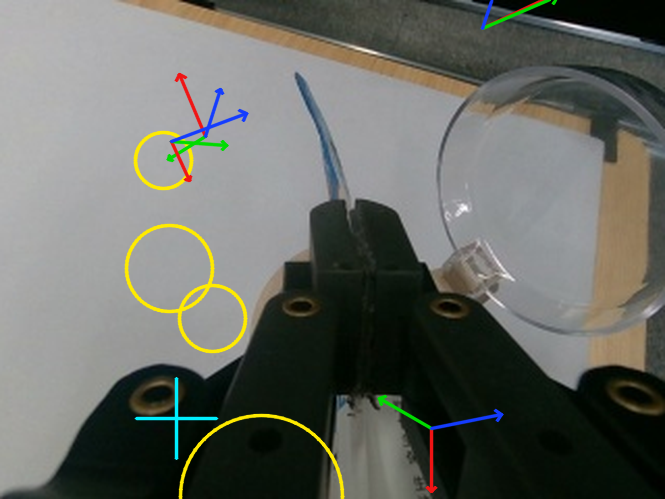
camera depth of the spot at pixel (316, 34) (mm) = 1169
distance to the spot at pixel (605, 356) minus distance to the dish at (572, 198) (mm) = -46
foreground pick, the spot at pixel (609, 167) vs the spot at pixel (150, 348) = spot at pixel (150, 348)
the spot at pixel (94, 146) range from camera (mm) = 306
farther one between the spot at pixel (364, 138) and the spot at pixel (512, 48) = spot at pixel (512, 48)
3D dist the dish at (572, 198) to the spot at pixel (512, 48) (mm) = 1047
